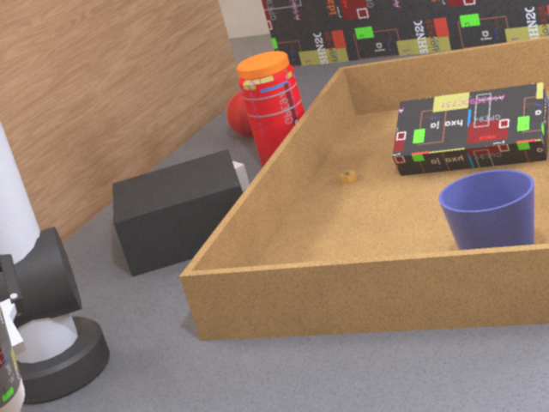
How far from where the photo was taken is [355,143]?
149.2 cm

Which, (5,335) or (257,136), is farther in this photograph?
(257,136)

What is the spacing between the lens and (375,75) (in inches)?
61.43

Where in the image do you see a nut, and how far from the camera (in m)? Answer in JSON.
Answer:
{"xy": [347, 177], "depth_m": 1.366}

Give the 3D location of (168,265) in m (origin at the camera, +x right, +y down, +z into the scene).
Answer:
(-0.124, 0.070, 1.291)

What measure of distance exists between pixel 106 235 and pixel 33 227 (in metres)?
0.369

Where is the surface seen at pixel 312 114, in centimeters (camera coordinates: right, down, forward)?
(5.0, -11.9, 143.7)

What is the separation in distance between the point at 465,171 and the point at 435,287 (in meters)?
0.352

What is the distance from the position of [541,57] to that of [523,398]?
706mm

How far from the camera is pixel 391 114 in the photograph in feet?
5.122

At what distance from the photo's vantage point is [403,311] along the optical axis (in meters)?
1.015

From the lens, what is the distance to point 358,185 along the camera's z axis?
1.358 meters

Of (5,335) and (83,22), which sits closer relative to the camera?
(5,335)

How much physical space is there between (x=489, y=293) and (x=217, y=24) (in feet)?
3.531

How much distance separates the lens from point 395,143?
1.337m

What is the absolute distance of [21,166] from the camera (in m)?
1.502

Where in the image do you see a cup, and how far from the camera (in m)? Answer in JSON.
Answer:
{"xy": [493, 221], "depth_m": 1.010}

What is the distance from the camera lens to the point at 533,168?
127.2cm
